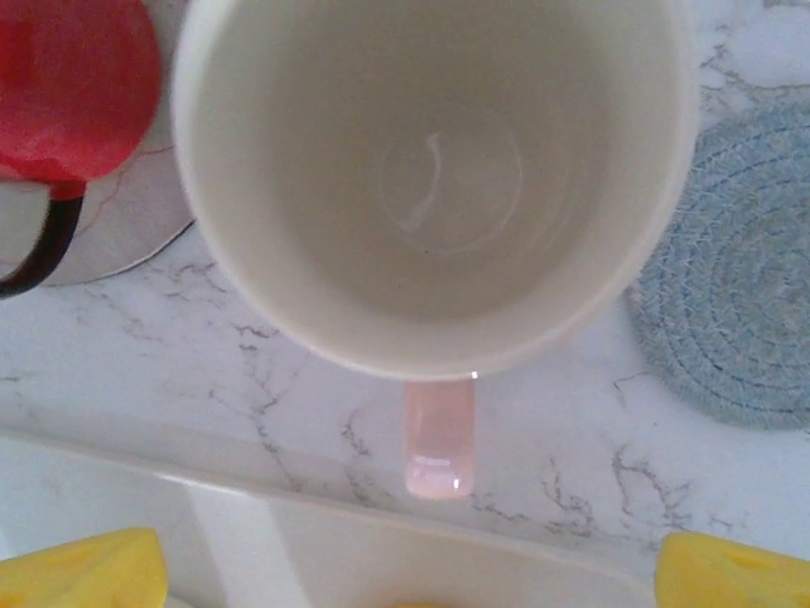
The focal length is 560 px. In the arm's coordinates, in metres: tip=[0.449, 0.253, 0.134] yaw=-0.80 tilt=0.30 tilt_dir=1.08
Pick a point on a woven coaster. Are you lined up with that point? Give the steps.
Woven coaster: at (744, 297)
Where the gripper would land: (421, 503)
Gap right in the picture: about 0.102 m
Gap up in the picture: about 0.038 m
Picture right, in the arm's axes = (cos(yaw), sin(yaw)) = (cos(-0.80), sin(-0.80)) = (0.697, -0.717)
Picture up, in the arm's axes = (-sin(yaw), cos(yaw)) = (0.717, 0.697)
Move = gap right * picture right + gap up * picture up = 0.102 * (0.697, -0.717) + 0.038 * (0.717, 0.697) = (0.098, -0.047) m
Target = tip + move = (0.449, 0.253) + (0.098, -0.047) = (0.547, 0.206) m
Distance to move = sqrt(0.098^2 + (-0.047)^2) = 0.109 m
Lined up (within 0.02 m)? 0.109 >= 0.02, so no
